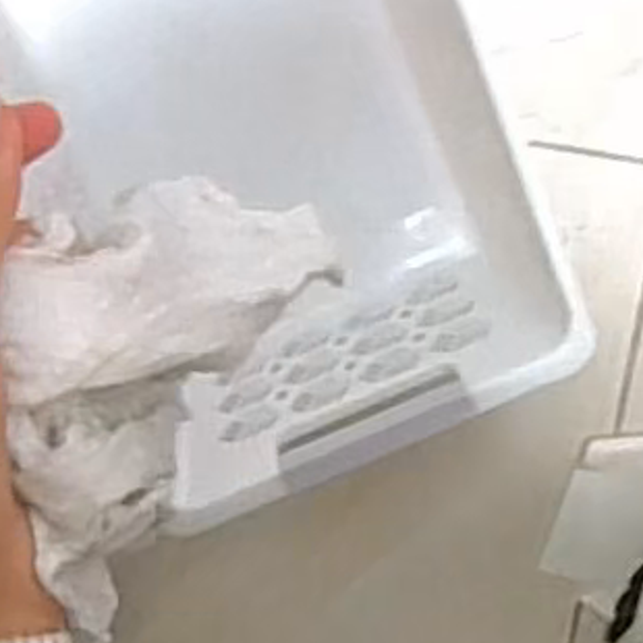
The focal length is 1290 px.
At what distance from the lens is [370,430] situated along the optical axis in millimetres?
506

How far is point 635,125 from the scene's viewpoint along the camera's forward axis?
2.028 ft

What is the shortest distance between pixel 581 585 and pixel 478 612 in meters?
0.055

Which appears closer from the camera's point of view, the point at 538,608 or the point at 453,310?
the point at 453,310

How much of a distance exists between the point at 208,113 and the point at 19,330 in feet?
1.128

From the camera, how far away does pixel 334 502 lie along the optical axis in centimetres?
66.8

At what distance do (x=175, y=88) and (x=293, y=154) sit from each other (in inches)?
2.51

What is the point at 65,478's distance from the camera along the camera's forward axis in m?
0.274

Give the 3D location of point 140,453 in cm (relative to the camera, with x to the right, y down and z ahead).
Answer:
(-4.0, 2.9, 28.7)

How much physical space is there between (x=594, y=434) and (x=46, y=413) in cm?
41.6

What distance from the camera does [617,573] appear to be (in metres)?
0.668

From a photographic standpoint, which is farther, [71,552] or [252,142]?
[252,142]

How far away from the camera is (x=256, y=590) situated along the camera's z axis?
2.207ft

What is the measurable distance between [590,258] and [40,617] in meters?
0.412

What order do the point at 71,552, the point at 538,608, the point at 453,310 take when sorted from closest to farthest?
the point at 71,552
the point at 453,310
the point at 538,608

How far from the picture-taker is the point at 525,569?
670mm

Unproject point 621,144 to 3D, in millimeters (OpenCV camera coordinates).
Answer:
(144, -85, 619)

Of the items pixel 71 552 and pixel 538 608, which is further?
pixel 538 608

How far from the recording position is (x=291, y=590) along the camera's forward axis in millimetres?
675

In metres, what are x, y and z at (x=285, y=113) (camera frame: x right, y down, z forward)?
(-0.017, -0.099, 0.607)

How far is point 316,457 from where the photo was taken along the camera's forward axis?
504 mm

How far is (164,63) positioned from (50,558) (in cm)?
36.5

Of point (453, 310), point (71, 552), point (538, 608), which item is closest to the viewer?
point (71, 552)
